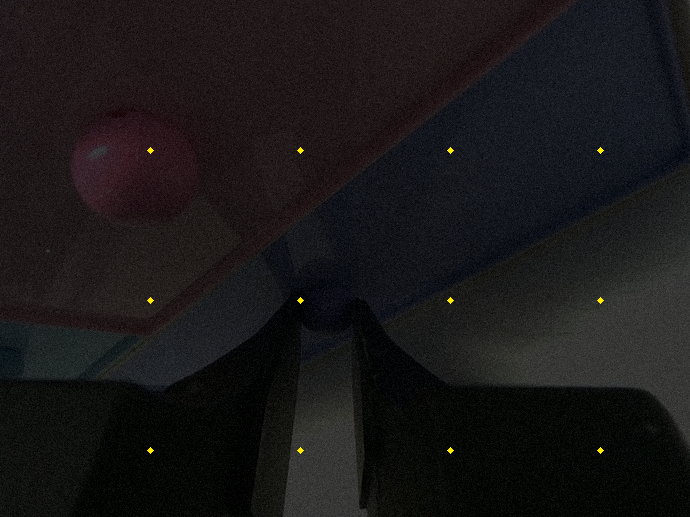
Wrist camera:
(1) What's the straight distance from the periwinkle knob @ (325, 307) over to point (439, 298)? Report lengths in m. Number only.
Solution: 0.047
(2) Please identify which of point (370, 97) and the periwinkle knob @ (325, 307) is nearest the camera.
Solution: point (370, 97)
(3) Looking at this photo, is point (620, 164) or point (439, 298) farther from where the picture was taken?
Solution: point (439, 298)
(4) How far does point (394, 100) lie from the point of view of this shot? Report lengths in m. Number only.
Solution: 0.091
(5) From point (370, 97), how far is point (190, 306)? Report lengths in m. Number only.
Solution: 0.087
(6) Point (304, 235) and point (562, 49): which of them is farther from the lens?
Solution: point (304, 235)
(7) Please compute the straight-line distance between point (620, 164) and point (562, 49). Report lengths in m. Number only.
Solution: 0.047
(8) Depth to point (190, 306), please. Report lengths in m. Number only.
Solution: 0.136
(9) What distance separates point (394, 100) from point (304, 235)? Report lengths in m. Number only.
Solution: 0.047
